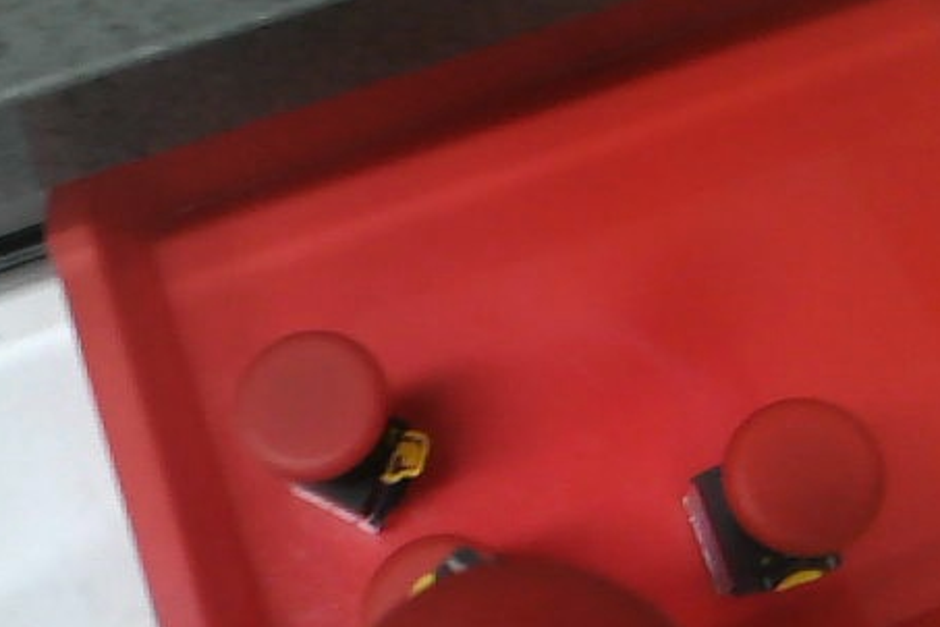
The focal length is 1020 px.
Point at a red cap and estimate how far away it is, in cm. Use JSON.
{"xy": [804, 468], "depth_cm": 23.8}
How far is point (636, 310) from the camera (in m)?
0.334
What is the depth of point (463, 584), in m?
0.090
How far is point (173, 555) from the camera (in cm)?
28.3
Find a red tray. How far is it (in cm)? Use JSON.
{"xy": [897, 206], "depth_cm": 34.3}
